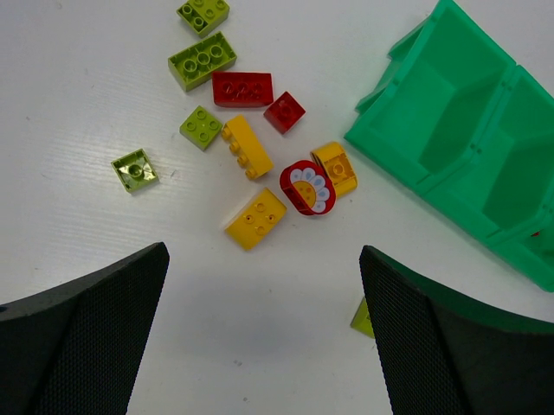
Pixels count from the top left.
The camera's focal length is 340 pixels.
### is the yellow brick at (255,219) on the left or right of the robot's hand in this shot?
left

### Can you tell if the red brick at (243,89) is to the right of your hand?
no

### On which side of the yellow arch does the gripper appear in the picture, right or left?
left

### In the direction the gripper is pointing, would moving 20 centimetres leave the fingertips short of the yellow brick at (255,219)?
no

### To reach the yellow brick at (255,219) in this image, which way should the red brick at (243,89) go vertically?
down

